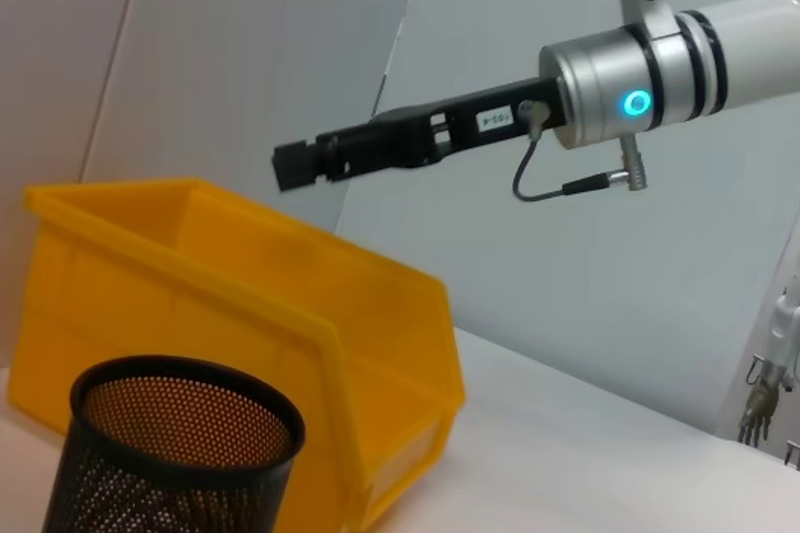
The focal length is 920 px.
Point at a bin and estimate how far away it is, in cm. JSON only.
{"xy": [176, 268], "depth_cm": 43.7}
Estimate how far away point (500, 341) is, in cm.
86.7
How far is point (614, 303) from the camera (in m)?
0.834
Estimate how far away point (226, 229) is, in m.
0.572
